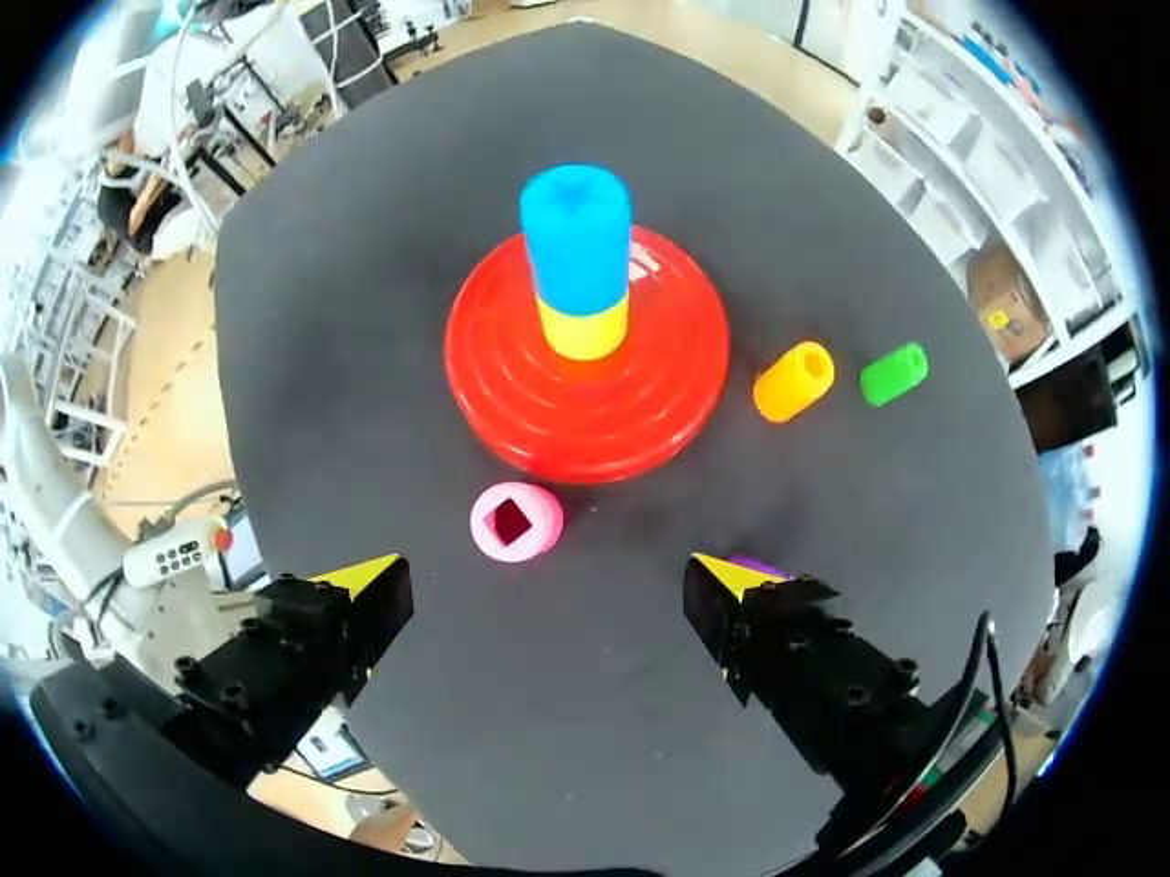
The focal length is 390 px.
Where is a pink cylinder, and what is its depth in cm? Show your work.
Location: (518, 519)
Edge pixels: (516, 483), (516, 561)
Size in pixels = 561 - 483 = 78 px
Actual size ≈ 3.5 cm
Distance = focal length * actual size / size in pixels = 390 * 3.5 / 78 = 17.5 cm
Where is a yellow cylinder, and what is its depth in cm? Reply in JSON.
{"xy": [797, 379], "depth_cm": 16.6}
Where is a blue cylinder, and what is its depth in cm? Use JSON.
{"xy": [574, 205], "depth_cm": 11.4}
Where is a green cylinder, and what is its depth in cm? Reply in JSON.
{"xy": [891, 375], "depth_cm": 17.7}
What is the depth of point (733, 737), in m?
0.17
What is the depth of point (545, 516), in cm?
16.7
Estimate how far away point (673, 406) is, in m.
0.20
